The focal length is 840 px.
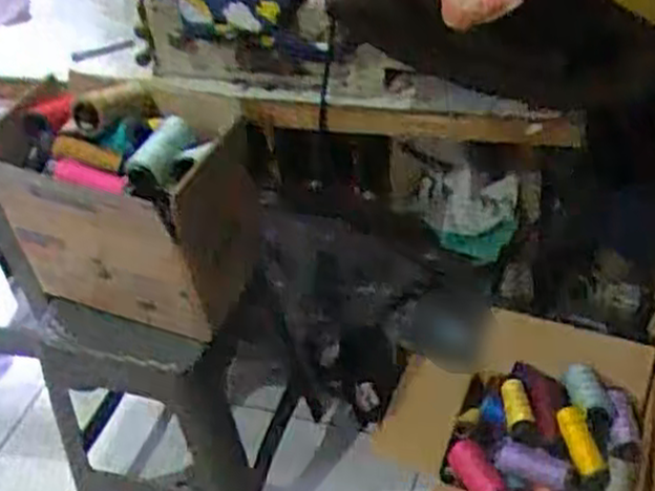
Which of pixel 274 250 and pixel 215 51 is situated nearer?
pixel 215 51

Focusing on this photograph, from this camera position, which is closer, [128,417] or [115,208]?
[115,208]

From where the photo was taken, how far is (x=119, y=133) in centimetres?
104.9

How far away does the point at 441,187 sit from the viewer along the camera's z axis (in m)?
1.516

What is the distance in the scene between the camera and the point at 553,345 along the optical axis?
1.312m

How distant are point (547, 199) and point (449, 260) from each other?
0.231 m

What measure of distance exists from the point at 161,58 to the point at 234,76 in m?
0.110

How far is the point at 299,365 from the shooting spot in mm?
1567

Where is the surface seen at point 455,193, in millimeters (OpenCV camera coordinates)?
(228, -93, 1489)

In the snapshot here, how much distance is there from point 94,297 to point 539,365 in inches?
27.19

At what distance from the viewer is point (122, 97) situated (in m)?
1.081

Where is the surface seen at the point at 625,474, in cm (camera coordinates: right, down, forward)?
(41.0, 31.6, 113.9)

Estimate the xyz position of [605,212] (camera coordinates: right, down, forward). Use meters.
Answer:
(0.451, -0.054, 1.345)

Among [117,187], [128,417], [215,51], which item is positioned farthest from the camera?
[128,417]

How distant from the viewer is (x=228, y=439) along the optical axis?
1300 mm

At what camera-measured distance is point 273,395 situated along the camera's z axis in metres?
1.604

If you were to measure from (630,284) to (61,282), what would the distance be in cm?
93.5

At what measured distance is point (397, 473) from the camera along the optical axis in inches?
59.32

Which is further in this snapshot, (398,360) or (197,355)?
(398,360)

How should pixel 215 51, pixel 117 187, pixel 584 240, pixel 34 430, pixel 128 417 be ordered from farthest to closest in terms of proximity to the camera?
pixel 34 430, pixel 584 240, pixel 128 417, pixel 215 51, pixel 117 187

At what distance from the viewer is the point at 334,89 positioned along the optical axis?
1.110 meters

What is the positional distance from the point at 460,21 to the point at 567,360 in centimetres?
63.6

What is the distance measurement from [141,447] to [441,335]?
54.2 centimetres
